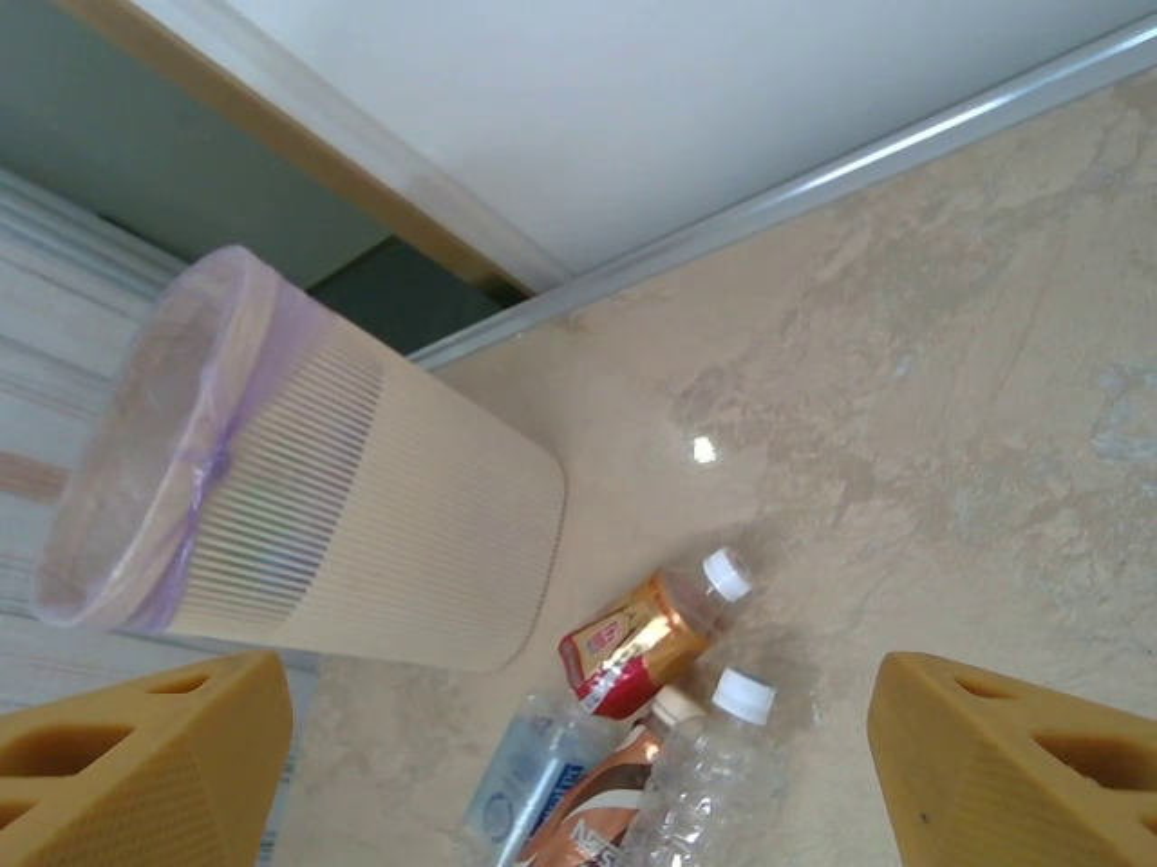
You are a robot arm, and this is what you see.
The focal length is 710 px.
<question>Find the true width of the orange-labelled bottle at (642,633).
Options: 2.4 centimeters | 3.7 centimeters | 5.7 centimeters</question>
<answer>5.7 centimeters</answer>
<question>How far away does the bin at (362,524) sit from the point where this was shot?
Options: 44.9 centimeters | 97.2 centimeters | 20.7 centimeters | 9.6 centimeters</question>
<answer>44.9 centimeters</answer>
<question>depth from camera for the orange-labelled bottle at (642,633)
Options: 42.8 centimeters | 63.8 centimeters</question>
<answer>42.8 centimeters</answer>
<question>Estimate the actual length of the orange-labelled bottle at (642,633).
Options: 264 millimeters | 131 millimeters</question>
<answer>131 millimeters</answer>
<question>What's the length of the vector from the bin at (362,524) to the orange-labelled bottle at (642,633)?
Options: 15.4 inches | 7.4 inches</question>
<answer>7.4 inches</answer>
